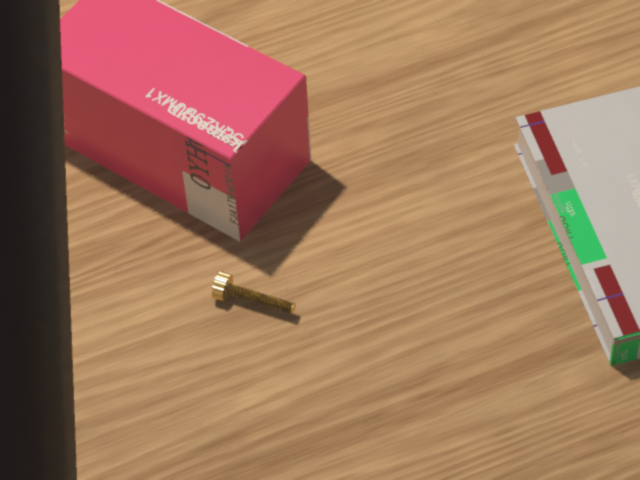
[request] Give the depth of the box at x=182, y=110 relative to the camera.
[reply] 101.7 centimeters
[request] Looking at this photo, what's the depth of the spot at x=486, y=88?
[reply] 111.1 centimeters
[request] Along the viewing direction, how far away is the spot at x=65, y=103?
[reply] 106.2 centimeters
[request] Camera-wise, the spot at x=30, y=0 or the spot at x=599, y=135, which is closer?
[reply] the spot at x=30, y=0
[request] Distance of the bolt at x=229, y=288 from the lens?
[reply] 102.7 centimeters
